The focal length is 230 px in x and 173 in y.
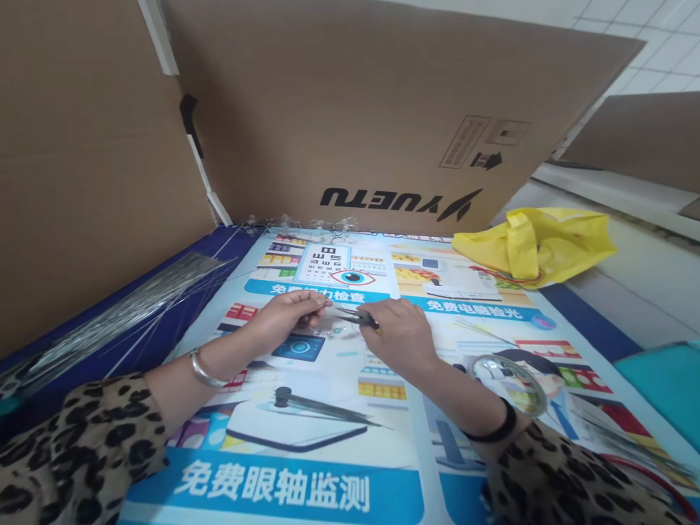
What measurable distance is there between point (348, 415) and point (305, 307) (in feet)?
0.516

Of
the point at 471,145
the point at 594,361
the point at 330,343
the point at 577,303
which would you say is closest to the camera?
the point at 330,343

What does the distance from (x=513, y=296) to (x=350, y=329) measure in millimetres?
339

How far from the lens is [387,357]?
0.259 m

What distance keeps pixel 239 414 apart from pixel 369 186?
0.531 meters

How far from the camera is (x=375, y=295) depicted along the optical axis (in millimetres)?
411

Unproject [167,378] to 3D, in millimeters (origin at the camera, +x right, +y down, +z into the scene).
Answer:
(-168, 141, 200)

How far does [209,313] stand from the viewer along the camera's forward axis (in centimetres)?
32.4

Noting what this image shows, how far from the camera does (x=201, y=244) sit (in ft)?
1.545

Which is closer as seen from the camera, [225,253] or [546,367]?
[546,367]

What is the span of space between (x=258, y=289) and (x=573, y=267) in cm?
57.1

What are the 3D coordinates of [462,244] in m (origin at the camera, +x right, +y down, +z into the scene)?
(0.263, -0.057, 0.567)

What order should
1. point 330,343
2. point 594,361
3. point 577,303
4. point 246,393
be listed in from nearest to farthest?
1. point 246,393
2. point 330,343
3. point 594,361
4. point 577,303

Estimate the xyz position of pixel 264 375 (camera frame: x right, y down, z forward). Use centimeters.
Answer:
(-10.2, 17.8, 26.8)

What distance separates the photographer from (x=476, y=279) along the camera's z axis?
495 millimetres

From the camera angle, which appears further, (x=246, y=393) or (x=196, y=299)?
(x=196, y=299)

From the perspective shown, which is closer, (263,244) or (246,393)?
(246,393)

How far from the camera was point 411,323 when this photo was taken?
0.265 m

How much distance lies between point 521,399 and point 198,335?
0.416 meters

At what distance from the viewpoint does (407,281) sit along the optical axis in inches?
18.01

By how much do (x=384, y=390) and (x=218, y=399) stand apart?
18.4 centimetres

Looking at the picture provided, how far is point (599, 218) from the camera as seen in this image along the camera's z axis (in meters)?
0.457

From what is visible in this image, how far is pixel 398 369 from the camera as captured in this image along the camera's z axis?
0.256 m
